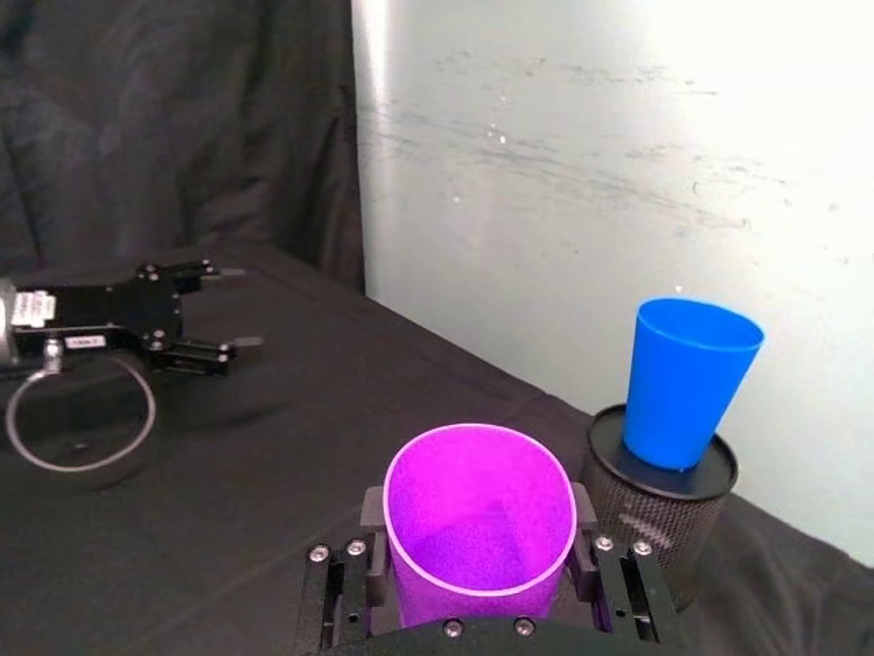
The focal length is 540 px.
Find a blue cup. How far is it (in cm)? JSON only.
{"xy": [697, 347], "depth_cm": 25.7}
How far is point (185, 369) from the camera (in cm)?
37.6
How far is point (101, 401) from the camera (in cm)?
46.6
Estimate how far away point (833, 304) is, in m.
0.587
